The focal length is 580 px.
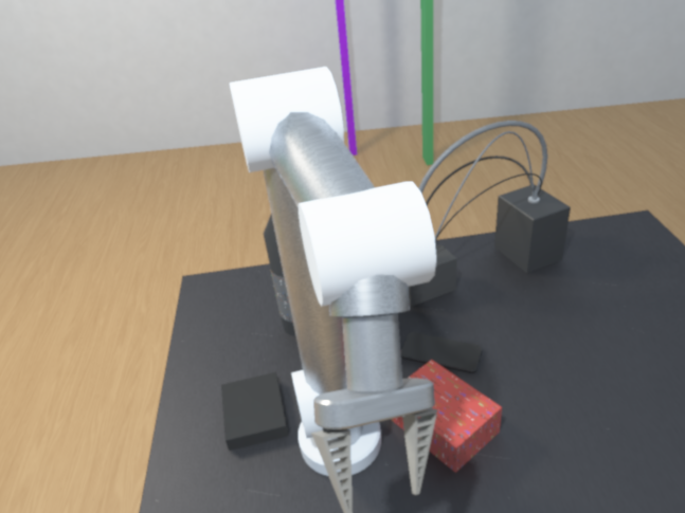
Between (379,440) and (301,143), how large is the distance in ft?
1.779

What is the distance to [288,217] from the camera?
71.2 cm

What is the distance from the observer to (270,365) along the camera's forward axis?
3.729 feet

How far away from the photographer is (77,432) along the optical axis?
1879 mm

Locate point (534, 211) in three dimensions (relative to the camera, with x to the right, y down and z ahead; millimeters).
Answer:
(409, -97, 1236)

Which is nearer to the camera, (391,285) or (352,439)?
(391,285)

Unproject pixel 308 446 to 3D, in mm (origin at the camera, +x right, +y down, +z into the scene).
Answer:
(-55, 308, 931)

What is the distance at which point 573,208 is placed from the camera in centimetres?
267.4

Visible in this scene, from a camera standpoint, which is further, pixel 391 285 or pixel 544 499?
pixel 544 499

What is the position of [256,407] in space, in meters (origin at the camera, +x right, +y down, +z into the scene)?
(-0.151, 0.266, 1.015)

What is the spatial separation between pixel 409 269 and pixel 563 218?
81.7cm

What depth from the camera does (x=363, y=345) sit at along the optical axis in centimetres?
55.2

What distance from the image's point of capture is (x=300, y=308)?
78.3 centimetres

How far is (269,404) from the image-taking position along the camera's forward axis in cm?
101.8

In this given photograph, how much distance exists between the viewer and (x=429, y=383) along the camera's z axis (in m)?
0.585

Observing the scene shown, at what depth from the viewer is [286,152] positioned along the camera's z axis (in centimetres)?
62.2

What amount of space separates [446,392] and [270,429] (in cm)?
30.2

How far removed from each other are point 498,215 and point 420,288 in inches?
10.73

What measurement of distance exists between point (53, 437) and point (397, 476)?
142.0 cm

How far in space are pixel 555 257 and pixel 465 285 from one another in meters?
0.218
